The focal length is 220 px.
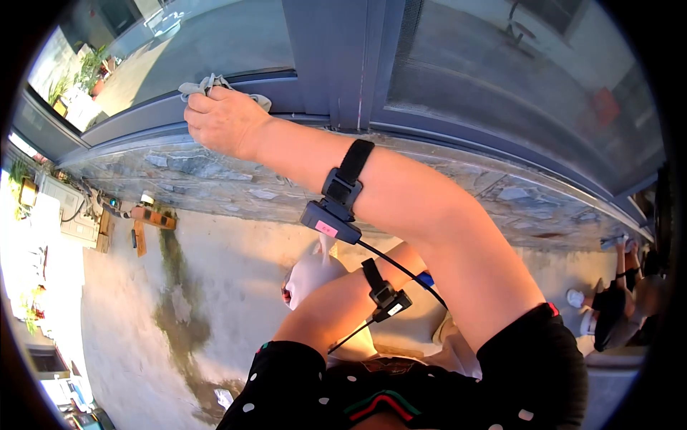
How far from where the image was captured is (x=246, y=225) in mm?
903

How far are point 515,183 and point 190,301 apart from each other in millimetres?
1245

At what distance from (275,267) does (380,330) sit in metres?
0.496

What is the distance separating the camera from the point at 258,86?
237 mm

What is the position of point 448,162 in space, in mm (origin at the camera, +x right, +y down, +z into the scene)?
(171, -83, 297)

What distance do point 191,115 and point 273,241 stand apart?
2.336 ft

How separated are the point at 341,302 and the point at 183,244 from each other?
94.5 centimetres

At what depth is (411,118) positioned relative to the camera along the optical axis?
0.867 ft

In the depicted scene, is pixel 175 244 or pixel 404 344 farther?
pixel 175 244

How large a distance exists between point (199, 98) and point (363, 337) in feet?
1.659

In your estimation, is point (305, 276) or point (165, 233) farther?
point (165, 233)

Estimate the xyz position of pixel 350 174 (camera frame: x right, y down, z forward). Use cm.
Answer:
(1.4, -4.0, 20.5)

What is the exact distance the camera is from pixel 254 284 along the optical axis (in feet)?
2.760

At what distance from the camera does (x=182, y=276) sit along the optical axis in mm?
855

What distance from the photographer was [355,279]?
345mm

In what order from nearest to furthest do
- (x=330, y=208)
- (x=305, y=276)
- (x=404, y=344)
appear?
(x=330, y=208) < (x=305, y=276) < (x=404, y=344)

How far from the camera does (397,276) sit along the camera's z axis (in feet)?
1.098

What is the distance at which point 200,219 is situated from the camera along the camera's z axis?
908mm

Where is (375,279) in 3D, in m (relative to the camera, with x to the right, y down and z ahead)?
(0.058, 0.094, 0.318)

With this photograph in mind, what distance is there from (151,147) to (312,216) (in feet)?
1.379

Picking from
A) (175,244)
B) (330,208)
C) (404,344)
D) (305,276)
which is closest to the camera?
(330,208)

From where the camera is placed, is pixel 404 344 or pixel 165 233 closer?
pixel 404 344

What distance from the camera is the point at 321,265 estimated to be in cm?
38.1
